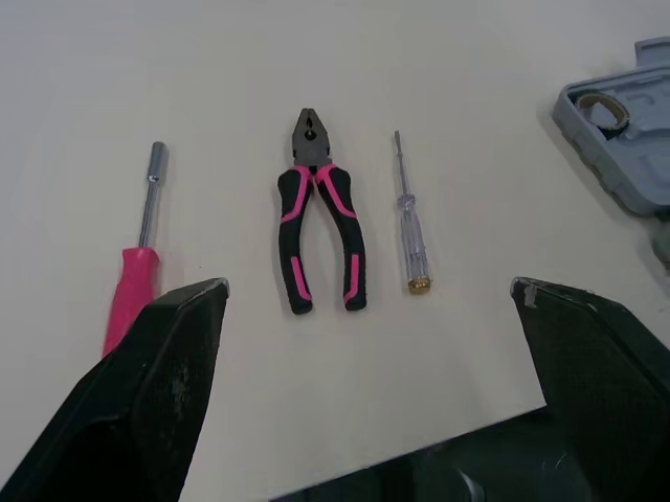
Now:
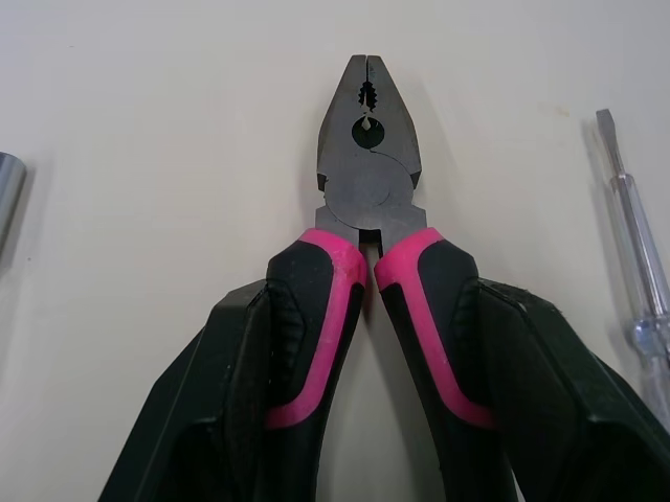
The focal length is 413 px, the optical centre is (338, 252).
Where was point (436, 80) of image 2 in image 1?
[333, 118]
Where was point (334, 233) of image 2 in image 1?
[294, 165]
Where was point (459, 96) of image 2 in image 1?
[342, 125]
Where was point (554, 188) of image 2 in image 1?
[377, 158]
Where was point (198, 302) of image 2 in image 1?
[241, 196]
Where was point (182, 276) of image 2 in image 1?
[234, 188]
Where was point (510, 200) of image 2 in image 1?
[360, 162]
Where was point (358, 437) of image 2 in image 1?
[303, 233]
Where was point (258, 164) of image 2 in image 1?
[261, 149]
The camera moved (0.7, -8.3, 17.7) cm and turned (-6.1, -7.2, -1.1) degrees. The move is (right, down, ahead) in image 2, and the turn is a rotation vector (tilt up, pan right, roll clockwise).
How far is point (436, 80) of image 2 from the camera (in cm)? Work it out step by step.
In image 1: (333, 118)
Lens distortion: small
With the camera's turn undone = (333, 118) rotated by (6.1, 7.2, 1.1) degrees = (389, 67)
Shift in x = 389 - 436 = -47 px
Pixels from centre = 389 - 338 = 51 px
Depth = (focal length × move right - pixels from centre × move ahead) / shift = (413 × 0.7 - 51 × 17.7) / (-47) = (289.1 - 902.7) / (-47) = -613.6 / (-47) = 13.1 cm
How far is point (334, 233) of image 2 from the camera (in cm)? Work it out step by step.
In image 1: (294, 165)
Lens distortion: small
With the camera's turn undone = (294, 165) rotated by (6.1, 7.2, 1.1) degrees = (348, 118)
Shift in y = 118 - 233 = -115 px
Pixels from centre = 118 - 252 = -134 px
Depth = (focal length × move down - pixels from centre × move ahead) / shift = (413 × (-8.3) - (-134) × 17.7) / (-115) = (-3427.9 - (-2371.8)) / (-115) = -1056.1 / (-115) = 9.2 cm
